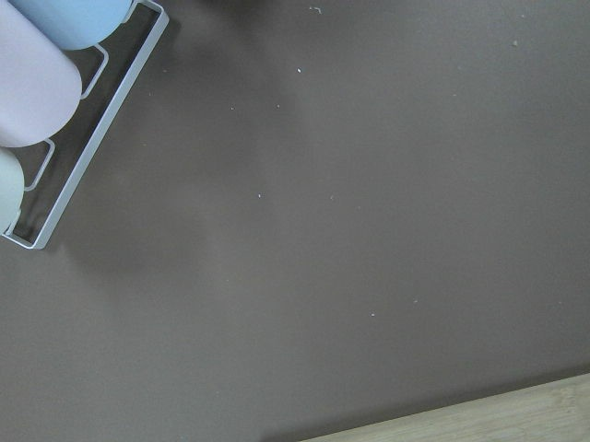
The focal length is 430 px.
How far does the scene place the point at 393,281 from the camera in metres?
0.35

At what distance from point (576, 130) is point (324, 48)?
0.22m

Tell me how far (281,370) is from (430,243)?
0.521ft

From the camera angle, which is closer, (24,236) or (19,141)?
(19,141)

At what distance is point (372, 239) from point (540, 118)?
0.562 ft

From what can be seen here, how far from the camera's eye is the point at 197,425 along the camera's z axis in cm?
34.6

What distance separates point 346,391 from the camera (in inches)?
13.54

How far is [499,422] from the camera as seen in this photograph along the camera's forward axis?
0.32m

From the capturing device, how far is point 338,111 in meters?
0.36

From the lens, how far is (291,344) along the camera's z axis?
1.143 feet

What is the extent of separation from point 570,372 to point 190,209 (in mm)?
333

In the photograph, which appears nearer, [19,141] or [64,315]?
[19,141]

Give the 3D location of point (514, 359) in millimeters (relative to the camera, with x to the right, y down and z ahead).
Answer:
(175, 108, 341)

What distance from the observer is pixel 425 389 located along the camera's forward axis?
13.45 inches

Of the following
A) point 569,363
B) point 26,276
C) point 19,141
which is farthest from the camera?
point 26,276

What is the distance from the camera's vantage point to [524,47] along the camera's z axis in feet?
1.17

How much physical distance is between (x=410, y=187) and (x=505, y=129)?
9.2cm

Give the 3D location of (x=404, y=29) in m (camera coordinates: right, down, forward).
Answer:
(0.092, -0.165, 0.363)

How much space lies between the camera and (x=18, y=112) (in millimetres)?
257

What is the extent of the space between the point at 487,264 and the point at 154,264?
273 millimetres

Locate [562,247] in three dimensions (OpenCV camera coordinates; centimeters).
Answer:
(21.6, 1.9, 34.6)

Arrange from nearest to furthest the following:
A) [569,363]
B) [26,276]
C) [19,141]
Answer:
1. [19,141]
2. [569,363]
3. [26,276]

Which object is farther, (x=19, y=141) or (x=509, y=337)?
(x=509, y=337)
